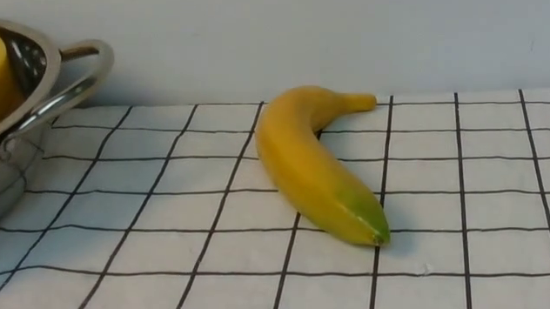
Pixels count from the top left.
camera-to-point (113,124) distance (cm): 59.3
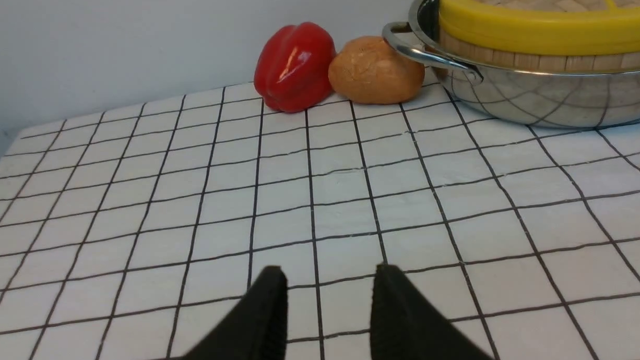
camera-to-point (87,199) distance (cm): 41.5
